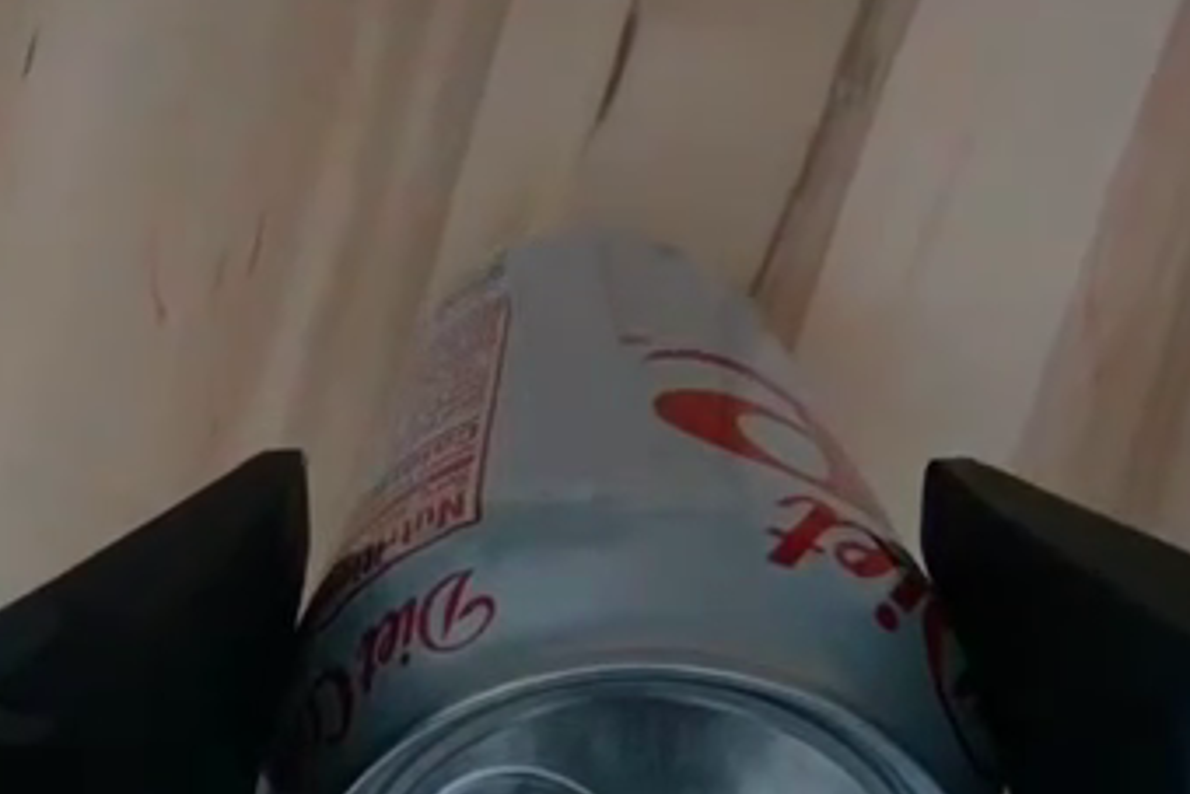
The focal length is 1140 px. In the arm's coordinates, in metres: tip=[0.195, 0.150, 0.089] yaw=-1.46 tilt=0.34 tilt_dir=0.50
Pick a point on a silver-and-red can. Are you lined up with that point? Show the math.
Silver-and-red can: pixel (631, 736)
Where the gripper would land: (648, 520)
Gap right in the picture ≈ 0.000 m
Gap up in the picture ≈ -0.010 m
Picture right, in the arm's axes = (cos(yaw), sin(yaw)) = (cos(-1.46), sin(-1.46)) = (0.111, -0.994)
Picture up, in the arm's axes = (-sin(yaw), cos(yaw)) = (0.994, 0.111)
Move = gap right × picture right + gap up × picture up = 0.000 × (0.111, -0.994) + (-0.010) × (0.994, 0.111) = (-0.010, -0.001) m
New position = tip + move = (0.195, 0.150) + (-0.010, -0.001) = (0.185, 0.149) m
Length of the move = √((-0.010)² + (-0.001)²) = 0.010 m
Lined up (within 0.02 m)? 0.010 < 0.02, so yes
